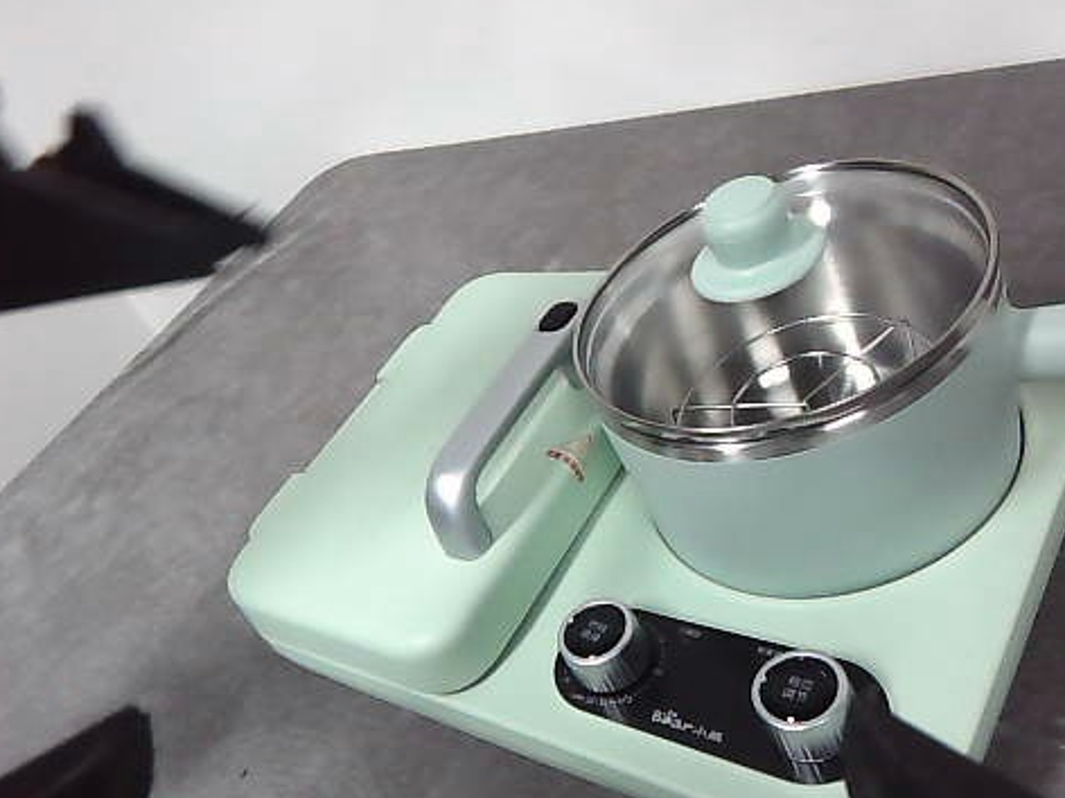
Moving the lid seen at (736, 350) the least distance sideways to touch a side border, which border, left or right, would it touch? Right.
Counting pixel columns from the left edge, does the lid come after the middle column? Yes.
